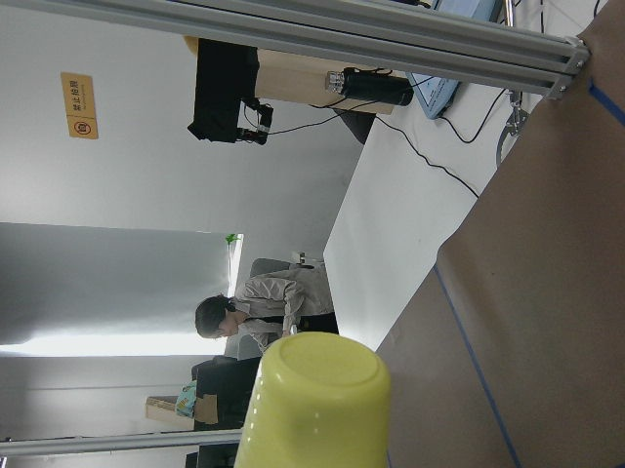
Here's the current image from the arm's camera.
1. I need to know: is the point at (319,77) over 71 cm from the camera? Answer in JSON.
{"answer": true}
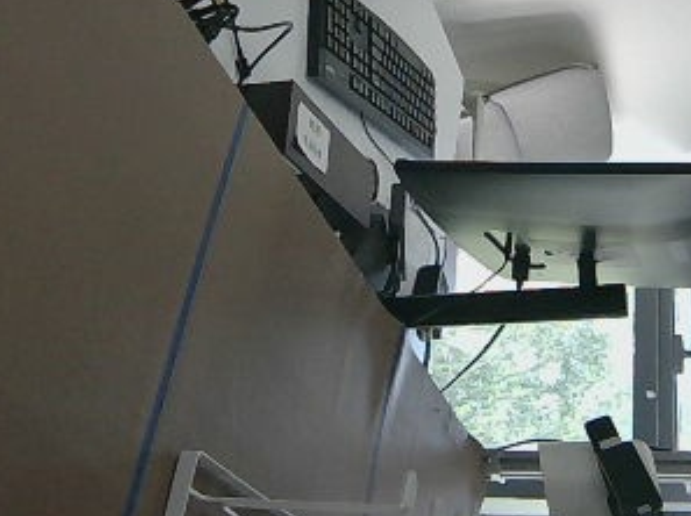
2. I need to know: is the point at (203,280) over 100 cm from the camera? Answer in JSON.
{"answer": false}
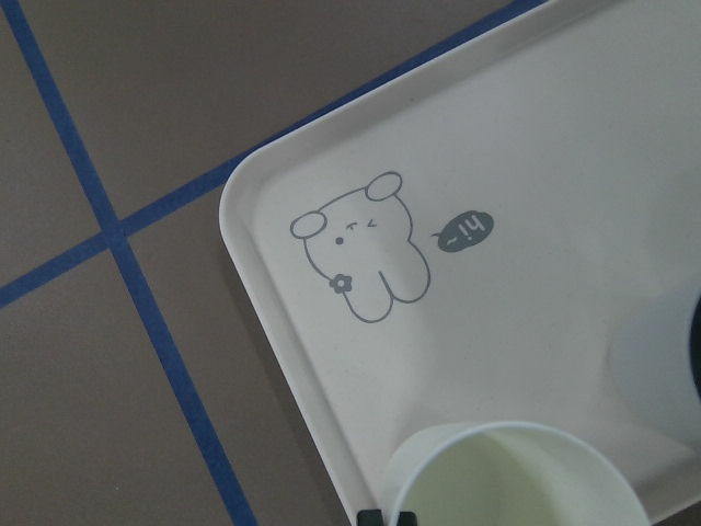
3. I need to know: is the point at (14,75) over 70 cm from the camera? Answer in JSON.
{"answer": false}
